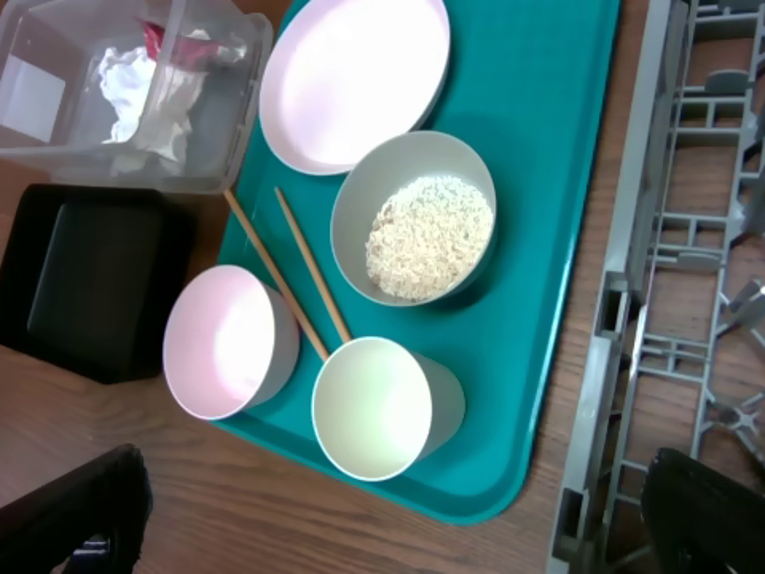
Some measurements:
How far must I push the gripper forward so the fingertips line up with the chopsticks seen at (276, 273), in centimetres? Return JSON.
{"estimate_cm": 32.5}
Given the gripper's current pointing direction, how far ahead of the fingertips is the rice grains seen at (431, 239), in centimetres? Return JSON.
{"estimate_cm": 27.4}
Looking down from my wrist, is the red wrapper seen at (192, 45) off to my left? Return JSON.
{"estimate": true}
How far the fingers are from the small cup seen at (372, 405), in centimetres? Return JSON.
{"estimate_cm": 21.4}
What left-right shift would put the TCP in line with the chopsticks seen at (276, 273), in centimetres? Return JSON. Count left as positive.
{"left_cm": 10.0}
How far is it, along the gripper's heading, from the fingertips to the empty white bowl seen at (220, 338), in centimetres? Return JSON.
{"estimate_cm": 31.6}
